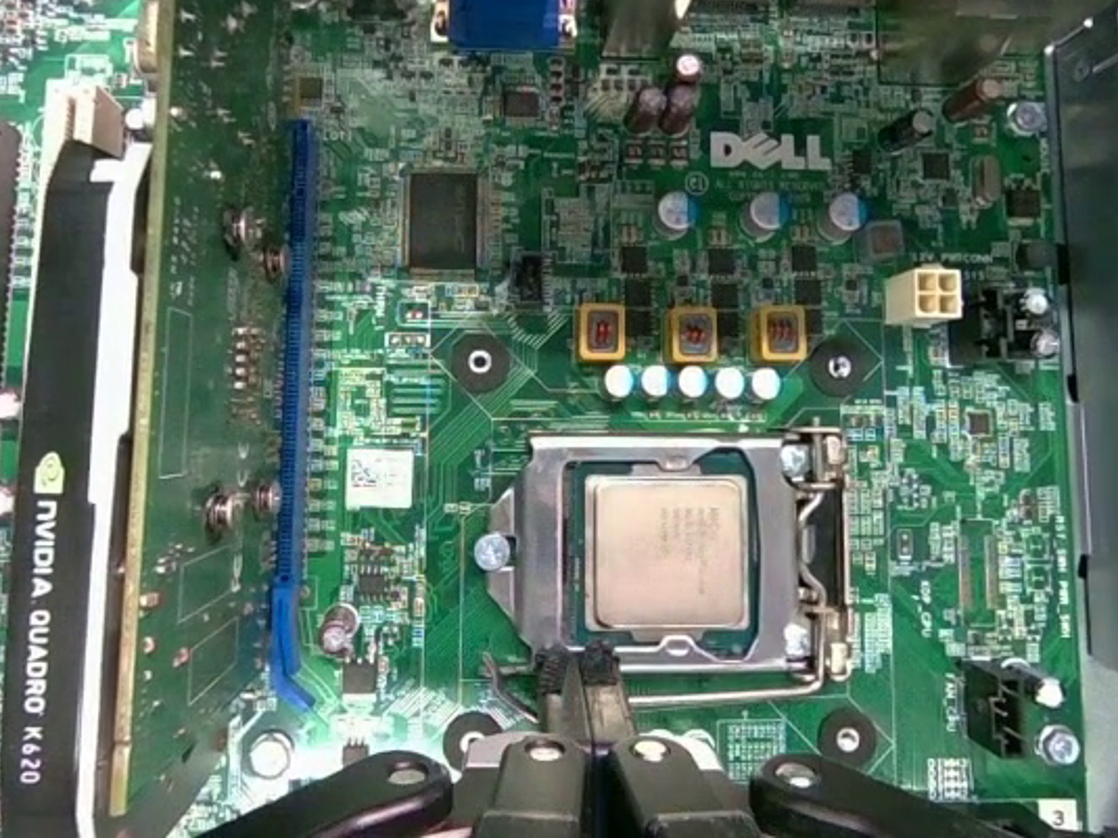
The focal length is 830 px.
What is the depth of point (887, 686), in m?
0.167
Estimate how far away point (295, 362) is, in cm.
15.6
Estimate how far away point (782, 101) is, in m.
0.179
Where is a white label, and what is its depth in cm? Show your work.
Pixel: (379, 481)
Edges: (345, 478), (412, 478)
Apparent size = 412 - 345 = 67 px
True size: about 1.3 cm
Distance = focal length * true size / apparent size = 830 * 1.3 / 67 = 16.1 cm
